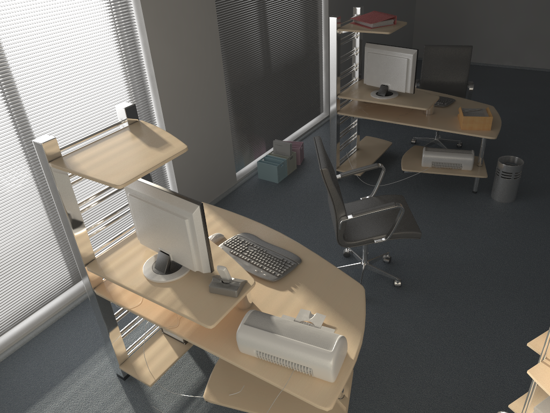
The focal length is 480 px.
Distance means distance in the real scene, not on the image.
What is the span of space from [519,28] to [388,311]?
19.9 ft

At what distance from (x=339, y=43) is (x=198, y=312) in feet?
9.62

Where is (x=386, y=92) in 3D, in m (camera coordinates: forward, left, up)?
(4.22, -0.99, 1.01)

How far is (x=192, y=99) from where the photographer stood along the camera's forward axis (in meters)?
4.01

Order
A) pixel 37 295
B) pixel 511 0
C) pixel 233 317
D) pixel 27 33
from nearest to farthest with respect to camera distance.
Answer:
pixel 233 317 → pixel 27 33 → pixel 37 295 → pixel 511 0

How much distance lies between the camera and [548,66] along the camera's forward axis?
288 inches

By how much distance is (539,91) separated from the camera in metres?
6.60

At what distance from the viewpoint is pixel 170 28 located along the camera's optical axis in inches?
143

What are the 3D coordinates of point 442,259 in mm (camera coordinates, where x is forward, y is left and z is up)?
(3662, -1290, -407)

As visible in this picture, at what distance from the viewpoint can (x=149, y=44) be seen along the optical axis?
3498mm

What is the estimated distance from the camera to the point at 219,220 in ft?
9.78

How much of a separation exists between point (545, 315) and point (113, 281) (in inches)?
106

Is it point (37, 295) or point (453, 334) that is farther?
point (37, 295)

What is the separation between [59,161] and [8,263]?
134 cm

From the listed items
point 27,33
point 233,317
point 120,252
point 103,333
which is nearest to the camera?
point 233,317

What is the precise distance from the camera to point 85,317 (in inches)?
133

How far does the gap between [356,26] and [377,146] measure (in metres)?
1.43

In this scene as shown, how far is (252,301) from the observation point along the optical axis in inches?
92.2

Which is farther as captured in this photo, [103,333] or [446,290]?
[446,290]

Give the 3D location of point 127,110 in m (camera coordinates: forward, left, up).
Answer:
(2.41, 0.74, 0.48)

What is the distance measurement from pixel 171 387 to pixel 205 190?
2045 millimetres

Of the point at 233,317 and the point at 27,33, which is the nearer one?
the point at 233,317

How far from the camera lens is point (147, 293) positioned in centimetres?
220
